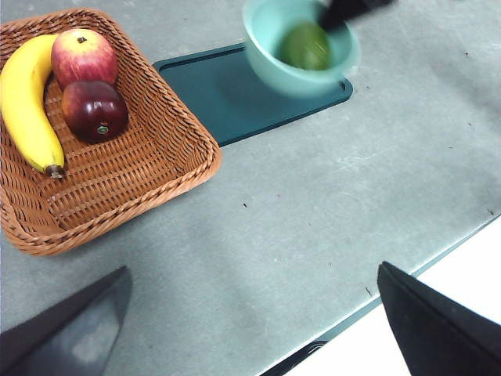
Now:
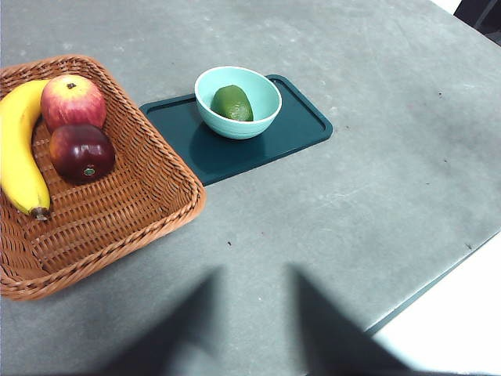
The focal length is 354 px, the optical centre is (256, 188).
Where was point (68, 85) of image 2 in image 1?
[78, 39]
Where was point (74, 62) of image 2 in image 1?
[84, 16]
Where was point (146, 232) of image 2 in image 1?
[162, 191]
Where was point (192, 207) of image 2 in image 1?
[207, 166]
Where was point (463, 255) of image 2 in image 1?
[484, 221]
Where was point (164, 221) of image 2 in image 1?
[180, 180]
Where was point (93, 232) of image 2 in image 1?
[108, 191]
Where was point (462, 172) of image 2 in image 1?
[487, 136]
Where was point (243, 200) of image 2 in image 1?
[259, 162]
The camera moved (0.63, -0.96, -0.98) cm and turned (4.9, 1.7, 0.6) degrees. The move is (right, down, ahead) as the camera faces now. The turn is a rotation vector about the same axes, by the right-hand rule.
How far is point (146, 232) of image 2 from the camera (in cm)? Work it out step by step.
Same point in image 1: (162, 191)
Lens distortion: small
Corrected for the turn = (162, 191) rotated by (-4.9, -1.7, -0.6) degrees = (150, 223)
Shift in y = 223 − 232 = -9 px, too small to triangulate
Depth by eye ≈ 32.7 cm
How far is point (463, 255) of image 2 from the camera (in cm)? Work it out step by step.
Same point in image 1: (484, 221)
Lens distortion: small
Corrected for the turn = (484, 221) rotated by (-4.9, -1.7, -0.6) degrees = (472, 249)
Shift in x = 472 − 463 = 9 px, too small to triangulate
Depth by eye ≈ 45.9 cm
